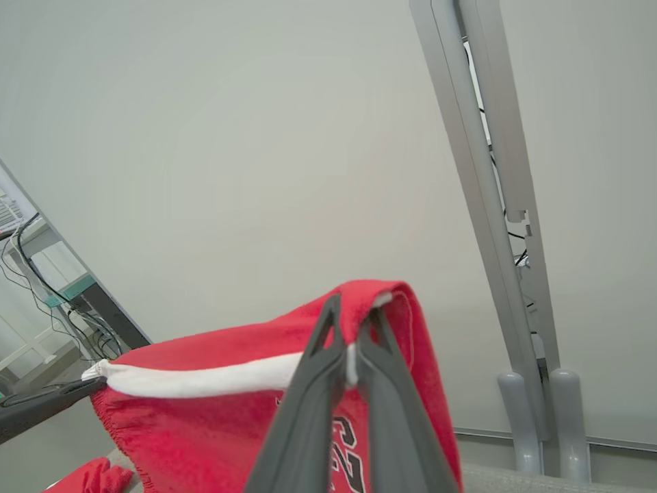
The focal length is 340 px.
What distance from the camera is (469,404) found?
569mm

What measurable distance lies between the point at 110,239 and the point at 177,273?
0.187 m

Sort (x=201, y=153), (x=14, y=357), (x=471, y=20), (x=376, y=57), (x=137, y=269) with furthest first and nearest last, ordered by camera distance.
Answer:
(x=14, y=357) → (x=137, y=269) → (x=201, y=153) → (x=376, y=57) → (x=471, y=20)

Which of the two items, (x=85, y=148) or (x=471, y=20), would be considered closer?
(x=471, y=20)

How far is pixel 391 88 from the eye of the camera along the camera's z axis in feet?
1.203

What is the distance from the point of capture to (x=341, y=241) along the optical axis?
0.509 metres

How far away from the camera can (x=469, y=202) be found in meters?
0.396

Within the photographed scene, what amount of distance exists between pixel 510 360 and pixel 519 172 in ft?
0.959

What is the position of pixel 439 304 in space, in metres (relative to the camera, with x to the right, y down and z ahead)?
(0.162, 0.085, 0.486)

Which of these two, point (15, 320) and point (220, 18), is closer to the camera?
point (220, 18)

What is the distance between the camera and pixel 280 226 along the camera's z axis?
0.546 meters

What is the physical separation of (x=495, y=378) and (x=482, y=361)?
40 mm

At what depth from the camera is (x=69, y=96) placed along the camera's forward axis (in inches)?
23.09

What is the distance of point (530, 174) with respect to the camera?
1.155ft

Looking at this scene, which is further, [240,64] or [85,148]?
[85,148]

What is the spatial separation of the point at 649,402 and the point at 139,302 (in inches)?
40.83

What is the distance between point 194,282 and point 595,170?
70.9 cm

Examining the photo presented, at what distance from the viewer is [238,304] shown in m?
0.710

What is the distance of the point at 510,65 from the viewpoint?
0.311m

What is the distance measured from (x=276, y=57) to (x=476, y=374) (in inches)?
21.13

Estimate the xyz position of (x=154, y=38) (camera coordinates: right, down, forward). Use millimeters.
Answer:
(-232, -277, 456)

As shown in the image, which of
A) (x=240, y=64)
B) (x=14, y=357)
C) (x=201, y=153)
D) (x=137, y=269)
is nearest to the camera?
(x=240, y=64)

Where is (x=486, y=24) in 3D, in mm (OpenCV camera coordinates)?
(147, -207, 305)
